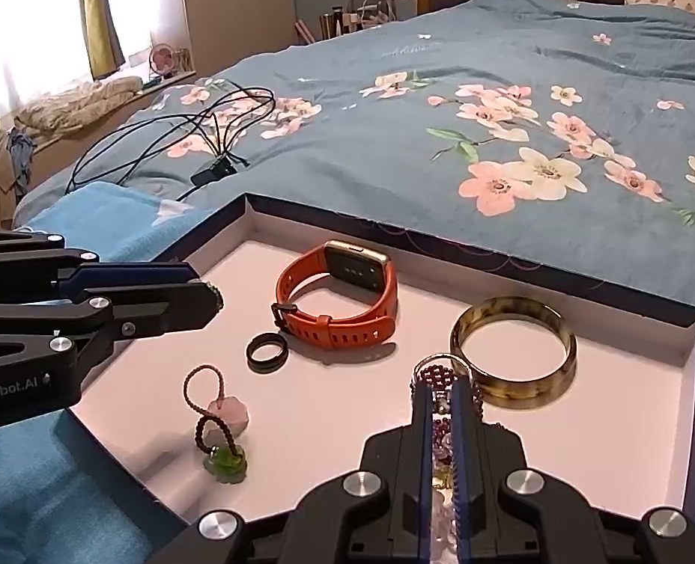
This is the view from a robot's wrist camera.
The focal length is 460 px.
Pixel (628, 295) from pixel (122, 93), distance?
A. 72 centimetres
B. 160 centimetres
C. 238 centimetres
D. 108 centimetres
C
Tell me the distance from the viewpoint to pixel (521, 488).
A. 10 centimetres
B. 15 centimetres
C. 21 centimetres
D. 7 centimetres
D
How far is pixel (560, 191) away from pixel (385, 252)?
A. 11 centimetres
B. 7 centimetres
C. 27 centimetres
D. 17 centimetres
C
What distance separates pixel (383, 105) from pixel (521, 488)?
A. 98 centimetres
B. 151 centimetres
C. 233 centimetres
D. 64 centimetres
D
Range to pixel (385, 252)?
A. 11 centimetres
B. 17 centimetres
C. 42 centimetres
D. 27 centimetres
D
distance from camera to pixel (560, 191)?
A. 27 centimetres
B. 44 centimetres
B
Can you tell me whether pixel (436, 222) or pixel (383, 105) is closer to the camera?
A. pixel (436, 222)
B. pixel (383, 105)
A
